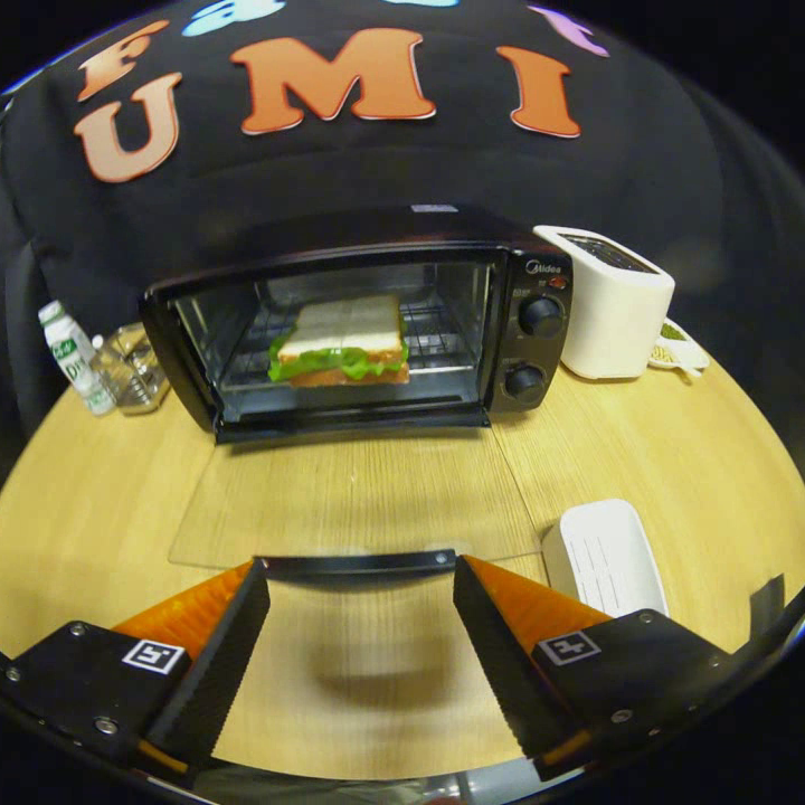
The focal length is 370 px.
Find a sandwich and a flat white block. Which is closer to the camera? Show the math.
Sandwich: pixel (342, 341), depth ≈ 27.3 cm
Flat white block: pixel (605, 556), depth ≈ 17.4 cm
Comparison: 17.4 < 27.3
Closer to the camera: flat white block
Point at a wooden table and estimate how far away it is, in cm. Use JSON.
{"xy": [97, 491], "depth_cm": 31.6}
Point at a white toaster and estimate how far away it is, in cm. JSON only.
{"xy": [609, 302], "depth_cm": 26.5}
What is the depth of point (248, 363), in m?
0.350
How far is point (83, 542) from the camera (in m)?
0.266
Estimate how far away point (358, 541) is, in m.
0.254
